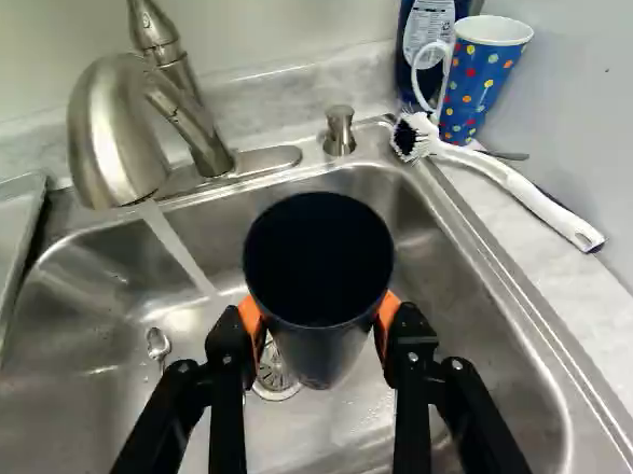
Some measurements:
nearer to lens (the faucet at x=114, y=134 / the sink at x=495, y=371): faucet
further back: point x=439, y=58 or point x=606, y=340: point x=439, y=58
3D distance between the dark cup at x=320, y=284 and the sink at x=495, y=371 (inches): 9
measured depth of point x=581, y=184 (inches): 11
farther from viewpoint point x=152, y=33 vs the dark cup at x=320, y=284: point x=152, y=33
estimated depth of point x=98, y=207 (inches): 6
